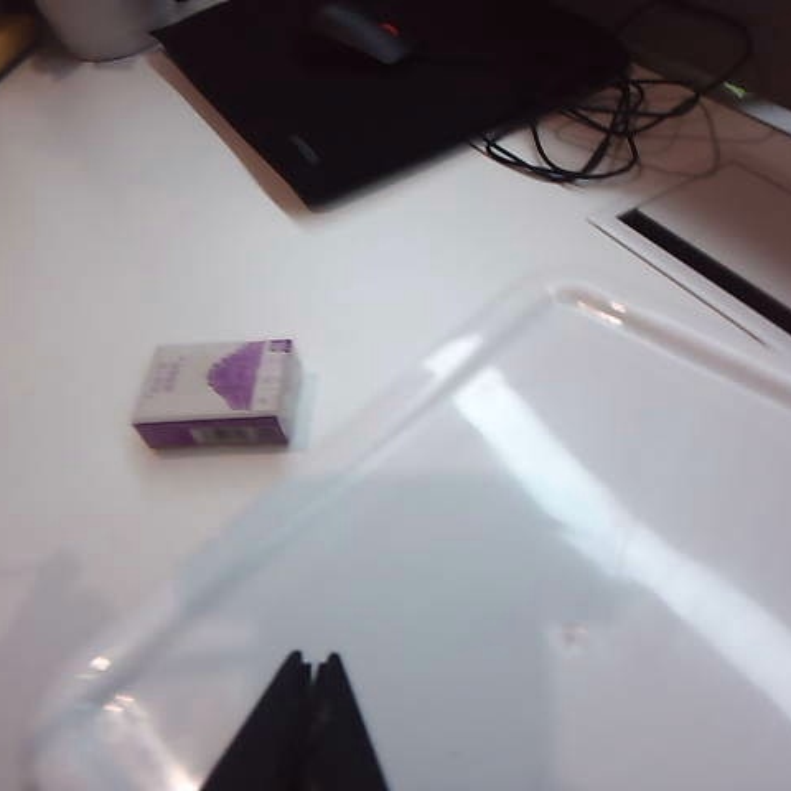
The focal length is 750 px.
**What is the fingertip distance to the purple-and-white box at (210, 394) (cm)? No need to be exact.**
The distance from the fingertips to the purple-and-white box at (210, 394) is 29 centimetres.

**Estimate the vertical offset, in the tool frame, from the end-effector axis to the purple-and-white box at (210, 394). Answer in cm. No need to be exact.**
For the arm to point straight at the purple-and-white box at (210, 394), its up/down shift in gripper coordinates is 11 centimetres down.

